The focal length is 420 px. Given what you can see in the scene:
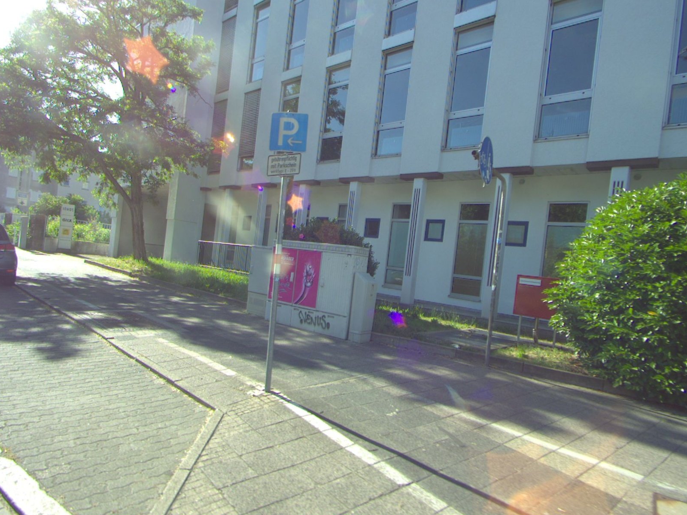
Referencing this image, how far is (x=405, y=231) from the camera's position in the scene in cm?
1382

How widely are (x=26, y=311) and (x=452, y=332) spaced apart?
313 inches

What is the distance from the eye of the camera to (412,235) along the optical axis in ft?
39.9

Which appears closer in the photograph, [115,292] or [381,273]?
[115,292]

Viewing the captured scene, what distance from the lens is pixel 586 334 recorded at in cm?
646

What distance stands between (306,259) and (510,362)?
3.90 metres

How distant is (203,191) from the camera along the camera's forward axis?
1992 cm

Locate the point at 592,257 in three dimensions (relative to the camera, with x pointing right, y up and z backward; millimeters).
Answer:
(3731, -4, -6515)

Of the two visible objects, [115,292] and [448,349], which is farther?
[115,292]

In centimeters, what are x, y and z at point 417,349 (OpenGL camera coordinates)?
(126, -152, -724)

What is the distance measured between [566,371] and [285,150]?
5169 mm

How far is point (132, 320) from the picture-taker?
23.1ft

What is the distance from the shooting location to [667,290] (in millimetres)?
5461

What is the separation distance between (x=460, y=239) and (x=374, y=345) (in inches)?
246

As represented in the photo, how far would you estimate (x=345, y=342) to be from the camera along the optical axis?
7.30 metres

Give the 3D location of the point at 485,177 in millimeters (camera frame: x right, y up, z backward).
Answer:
(1775, 970, -5409)

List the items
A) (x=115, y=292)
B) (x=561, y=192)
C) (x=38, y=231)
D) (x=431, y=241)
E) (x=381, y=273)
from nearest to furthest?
(x=115, y=292)
(x=561, y=192)
(x=431, y=241)
(x=381, y=273)
(x=38, y=231)

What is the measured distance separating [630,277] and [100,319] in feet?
26.3

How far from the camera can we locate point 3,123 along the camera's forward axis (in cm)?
1270

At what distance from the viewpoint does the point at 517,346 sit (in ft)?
25.5

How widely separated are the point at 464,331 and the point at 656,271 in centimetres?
403

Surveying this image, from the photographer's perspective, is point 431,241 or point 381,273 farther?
point 381,273

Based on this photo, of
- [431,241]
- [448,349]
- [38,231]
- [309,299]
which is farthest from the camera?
[38,231]
